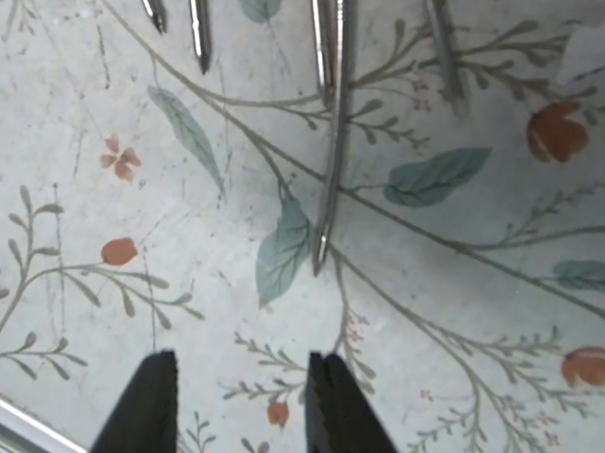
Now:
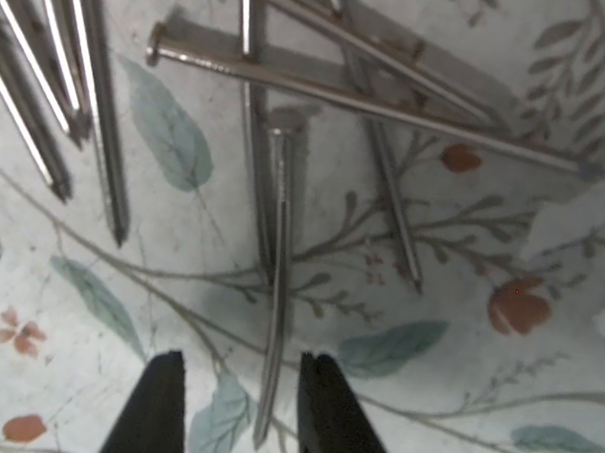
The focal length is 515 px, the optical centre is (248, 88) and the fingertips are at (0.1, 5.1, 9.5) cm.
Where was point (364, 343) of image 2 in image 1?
[412, 170]
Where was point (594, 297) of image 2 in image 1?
out of view
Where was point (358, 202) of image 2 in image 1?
[406, 30]
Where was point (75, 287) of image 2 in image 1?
[166, 115]
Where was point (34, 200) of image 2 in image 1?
[136, 34]
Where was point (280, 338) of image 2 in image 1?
[338, 165]
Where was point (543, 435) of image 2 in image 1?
[585, 271]
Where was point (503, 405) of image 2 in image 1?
[545, 237]
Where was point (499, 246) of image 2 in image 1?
[536, 70]
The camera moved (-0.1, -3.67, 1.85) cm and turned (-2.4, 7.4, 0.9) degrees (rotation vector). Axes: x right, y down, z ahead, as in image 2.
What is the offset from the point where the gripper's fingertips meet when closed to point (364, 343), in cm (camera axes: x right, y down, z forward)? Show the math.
Match in image 1: (412, 170)
Lens distortion: small
With the camera's turn undone = (412, 170) rotated by (2.4, -7.4, -0.9) degrees = (342, 144)
Shift in y = 144 - 343 = -199 px
Pixels from centre = 144 - 88 = 56 px
Depth = (focal length * move down - pixels from centre * move ahead) / shift = (515 * (-3.67) - 56 * 1.85) / (-199) = (-1890.05 - 103.6) / (-199) = -1993.65 / (-199) = 10.0 cm
Right of the camera ≈ 2.3 cm
Down from the camera ≈ 4.6 cm
From the fingertips = (right, down, depth) - fingertips = (2.3, 4.6, 10.0) - (0.1, 5.1, 9.5) = (2.2, -0.5, 0.5) cm
Would the fingertips close on that exact spot? maybe
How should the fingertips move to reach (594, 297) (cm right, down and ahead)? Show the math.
Match in image 1: out of view, so can't triangulate
Depth by eye ≈ 9.9 cm
Right of the camera ≈ 6.7 cm
Down from the camera ≈ 3.8 cm
From the fingertips = (right, down, depth) - fingertips = (6.7, 3.8, 9.9) - (0.1, 5.1, 9.5) = (6.6, -1.3, 0.4) cm
Would the fingertips close on that exact spot? no
